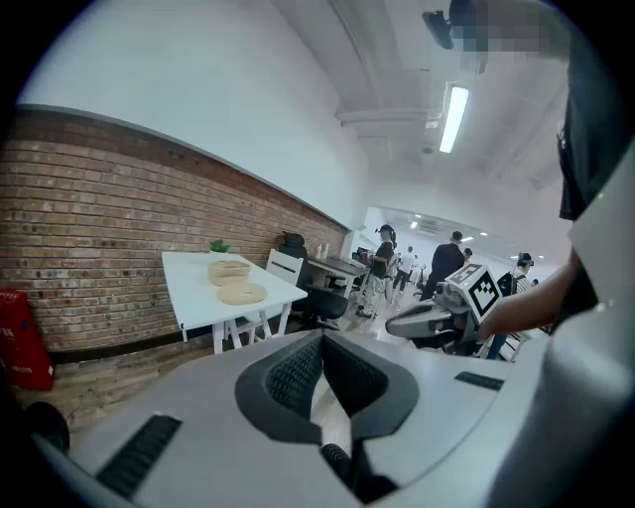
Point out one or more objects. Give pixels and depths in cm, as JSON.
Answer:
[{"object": "round box", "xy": [228, 271], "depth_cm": 62.2}, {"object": "white table", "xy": [189, 290], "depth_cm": 48.1}]

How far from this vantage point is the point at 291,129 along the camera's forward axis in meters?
1.183

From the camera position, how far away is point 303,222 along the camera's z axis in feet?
6.449

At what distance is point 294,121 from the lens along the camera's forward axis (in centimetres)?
117.0

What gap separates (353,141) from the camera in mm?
2248

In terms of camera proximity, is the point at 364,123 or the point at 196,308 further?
the point at 364,123

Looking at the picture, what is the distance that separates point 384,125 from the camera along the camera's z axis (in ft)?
5.939

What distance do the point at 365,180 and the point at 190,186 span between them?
128.95 inches

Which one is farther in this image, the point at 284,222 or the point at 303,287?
the point at 284,222

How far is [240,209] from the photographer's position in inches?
46.47

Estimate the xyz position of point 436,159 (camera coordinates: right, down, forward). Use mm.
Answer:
(2332, -1936, 2262)

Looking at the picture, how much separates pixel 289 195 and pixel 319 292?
110.6 centimetres

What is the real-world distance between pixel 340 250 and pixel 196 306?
3092 mm

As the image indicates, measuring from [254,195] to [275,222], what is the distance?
37.8 centimetres

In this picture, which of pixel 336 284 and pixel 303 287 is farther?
pixel 336 284

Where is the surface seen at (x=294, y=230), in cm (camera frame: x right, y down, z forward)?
(-32.3, -31.2, 186.0)

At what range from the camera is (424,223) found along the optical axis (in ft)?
13.169

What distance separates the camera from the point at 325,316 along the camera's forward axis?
1.322 metres
